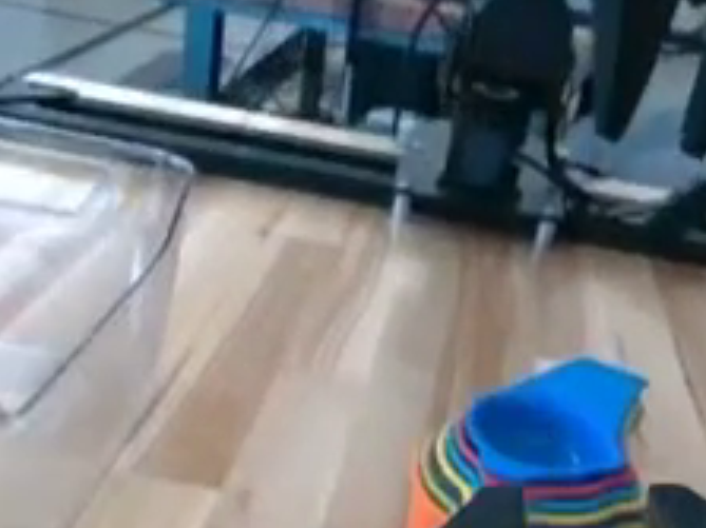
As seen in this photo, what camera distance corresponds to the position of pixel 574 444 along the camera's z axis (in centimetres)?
35.6

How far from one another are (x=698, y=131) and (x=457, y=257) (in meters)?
0.401

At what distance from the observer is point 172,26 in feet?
13.902

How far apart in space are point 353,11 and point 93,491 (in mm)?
1471

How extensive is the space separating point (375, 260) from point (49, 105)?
0.324 metres

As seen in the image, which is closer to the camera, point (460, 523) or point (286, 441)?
point (460, 523)

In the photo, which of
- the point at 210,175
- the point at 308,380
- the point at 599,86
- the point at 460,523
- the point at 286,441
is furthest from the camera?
the point at 210,175

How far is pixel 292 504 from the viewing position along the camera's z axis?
0.423 metres

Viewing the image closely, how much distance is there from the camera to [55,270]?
599 mm

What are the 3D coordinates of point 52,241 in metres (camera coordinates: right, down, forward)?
(-0.172, -0.011, 0.632)

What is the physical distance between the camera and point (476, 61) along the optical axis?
0.708 m

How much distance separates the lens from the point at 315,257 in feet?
2.186

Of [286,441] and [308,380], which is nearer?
[286,441]

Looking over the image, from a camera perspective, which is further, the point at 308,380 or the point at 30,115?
the point at 30,115

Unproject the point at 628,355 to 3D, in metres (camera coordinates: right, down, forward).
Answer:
(0.164, 0.054, 0.593)

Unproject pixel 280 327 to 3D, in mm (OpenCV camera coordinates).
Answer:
(-38, 35, 570)

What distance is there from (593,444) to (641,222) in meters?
0.427

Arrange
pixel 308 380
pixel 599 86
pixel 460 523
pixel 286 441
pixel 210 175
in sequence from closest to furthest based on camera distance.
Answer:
pixel 460 523, pixel 599 86, pixel 286 441, pixel 308 380, pixel 210 175

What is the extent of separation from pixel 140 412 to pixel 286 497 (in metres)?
0.087

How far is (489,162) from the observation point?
29.54 inches

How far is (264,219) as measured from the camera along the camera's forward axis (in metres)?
0.719

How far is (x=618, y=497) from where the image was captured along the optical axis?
337 mm

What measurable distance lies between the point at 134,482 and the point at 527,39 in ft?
1.356
